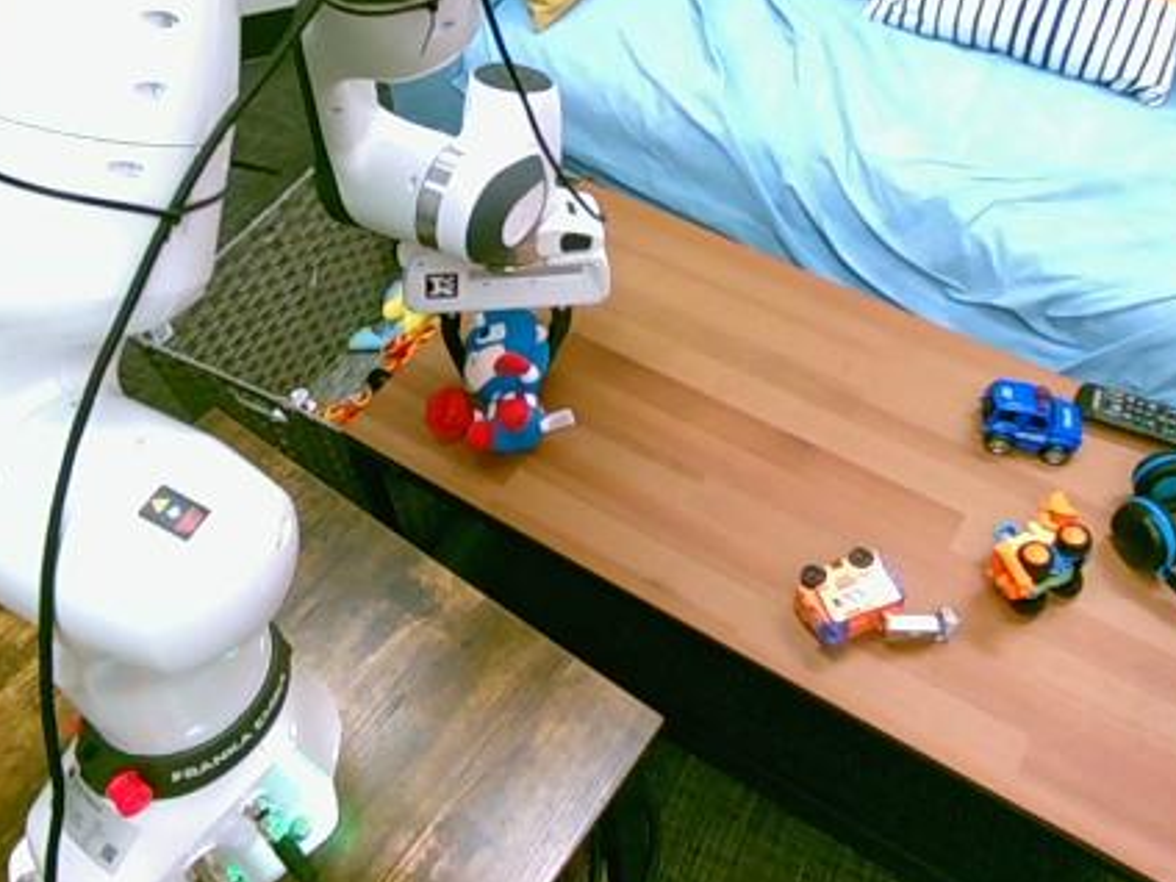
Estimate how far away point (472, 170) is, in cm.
87.4
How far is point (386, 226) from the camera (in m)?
0.901
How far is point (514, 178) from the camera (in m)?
0.886
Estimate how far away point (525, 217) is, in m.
0.913
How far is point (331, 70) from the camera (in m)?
0.749
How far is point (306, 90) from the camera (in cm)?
80.7
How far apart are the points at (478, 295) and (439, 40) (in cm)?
41.2
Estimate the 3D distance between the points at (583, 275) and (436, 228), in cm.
22.6
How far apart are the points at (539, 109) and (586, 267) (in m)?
0.202
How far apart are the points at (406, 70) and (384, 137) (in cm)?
19.9
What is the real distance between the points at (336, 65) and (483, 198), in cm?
17.3
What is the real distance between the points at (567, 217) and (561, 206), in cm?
1.5
